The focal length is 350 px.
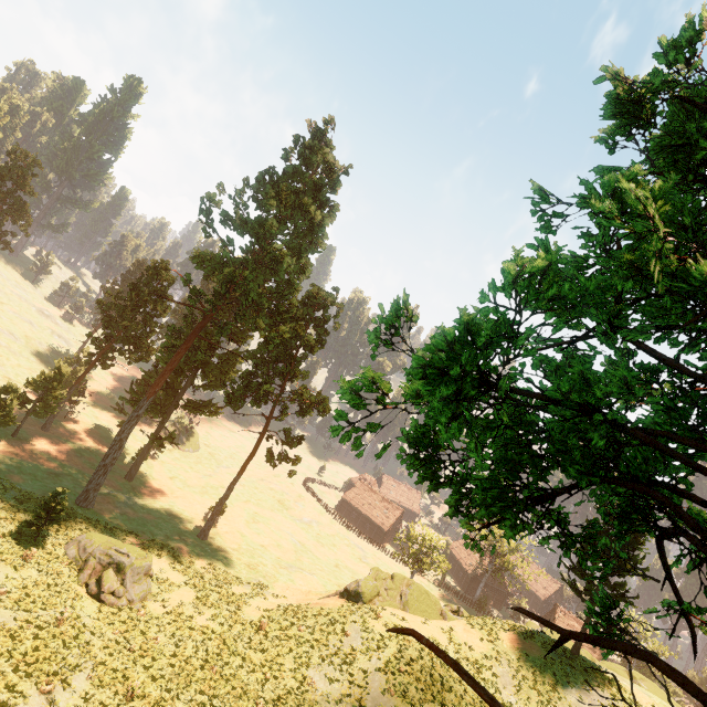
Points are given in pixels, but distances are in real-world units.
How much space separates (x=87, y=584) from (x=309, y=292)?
3008 centimetres

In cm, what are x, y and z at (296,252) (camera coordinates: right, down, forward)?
(-561, -996, 3484)

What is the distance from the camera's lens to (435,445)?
20.6 feet

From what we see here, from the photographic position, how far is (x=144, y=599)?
23359 mm

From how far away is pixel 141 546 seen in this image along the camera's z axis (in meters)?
29.6

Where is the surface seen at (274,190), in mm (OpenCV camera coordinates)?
(-7157, -14764, 32031)

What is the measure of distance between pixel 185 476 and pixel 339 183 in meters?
46.7

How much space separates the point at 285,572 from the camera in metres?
38.7

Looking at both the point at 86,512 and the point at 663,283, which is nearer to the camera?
the point at 663,283

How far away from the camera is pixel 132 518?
34.0 meters

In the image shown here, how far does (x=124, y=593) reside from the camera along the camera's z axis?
72.3 ft

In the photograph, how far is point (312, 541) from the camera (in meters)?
55.7

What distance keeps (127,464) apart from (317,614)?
34.4m

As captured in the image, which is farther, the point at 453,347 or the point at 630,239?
the point at 630,239

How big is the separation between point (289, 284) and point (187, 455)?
1705 inches

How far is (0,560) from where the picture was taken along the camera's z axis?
19.3 meters

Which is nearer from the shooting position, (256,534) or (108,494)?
(108,494)

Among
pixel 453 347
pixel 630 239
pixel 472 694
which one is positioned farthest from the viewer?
pixel 472 694

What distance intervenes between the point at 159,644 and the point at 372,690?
478 inches

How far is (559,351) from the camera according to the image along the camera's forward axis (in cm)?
694

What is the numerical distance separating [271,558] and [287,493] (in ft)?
83.7

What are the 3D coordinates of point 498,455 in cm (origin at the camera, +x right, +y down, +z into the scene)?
(231, 163, 563)

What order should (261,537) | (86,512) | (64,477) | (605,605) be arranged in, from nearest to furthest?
1. (605,605)
2. (86,512)
3. (64,477)
4. (261,537)
